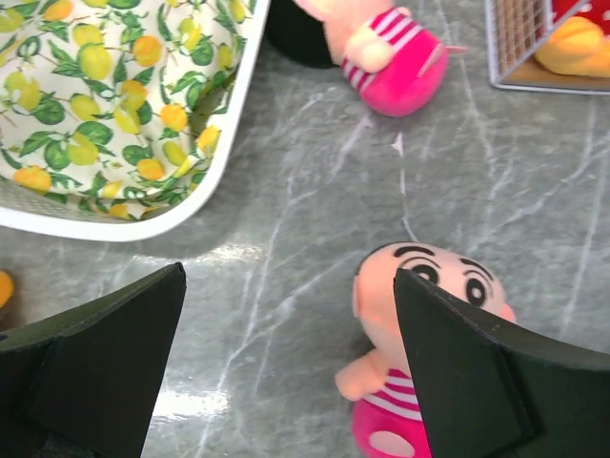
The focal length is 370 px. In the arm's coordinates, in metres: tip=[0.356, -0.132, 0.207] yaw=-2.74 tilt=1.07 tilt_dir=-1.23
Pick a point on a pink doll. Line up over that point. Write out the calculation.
Pink doll: at (388, 429)
Spot straight below the gripper: (274, 290)
Offset right in the image ~ 0.082 m
Offset up in the image ~ -0.099 m
Image right, in the arm's axes = (cos(yaw), sin(yaw)) = (cos(-2.74), sin(-2.74)) = (-0.920, -0.391)
Image up, in the arm's axes = (-sin(yaw), cos(yaw)) = (0.391, -0.920)
Move = offset right * image right + offset up * image up = 0.082 * (-0.920, -0.391) + (-0.099) * (0.391, -0.920) = (-0.114, 0.059) m
Goal = tip + move = (0.356, -0.132) + (-0.114, 0.059) = (0.242, -0.073) m
Distance to move = sqrt((-0.114)**2 + 0.059**2) = 0.128 m
Already lined up (within 0.02 m)? 0.128 >= 0.02, so no
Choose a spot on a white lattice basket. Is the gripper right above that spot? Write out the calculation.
White lattice basket: at (26, 210)
Spot straight below the gripper: (274, 290)
Offset right in the image ~ -0.173 m
Offset up in the image ~ 0.047 m
Image right, in the arm's axes = (cos(yaw), sin(yaw)) = (cos(-2.74), sin(-2.74)) = (-0.920, -0.391)
Image up, in the arm's axes = (-sin(yaw), cos(yaw)) = (0.391, -0.920)
Move = offset right * image right + offset up * image up = -0.173 * (-0.920, -0.391) + 0.047 * (0.391, -0.920) = (0.178, 0.024) m
Goal = tip + move = (0.356, -0.132) + (0.178, 0.024) = (0.534, -0.108) m
Distance to move = sqrt(0.178**2 + 0.024**2) = 0.180 m
Lined up (within 0.02 m)? 0.180 >= 0.02, so no
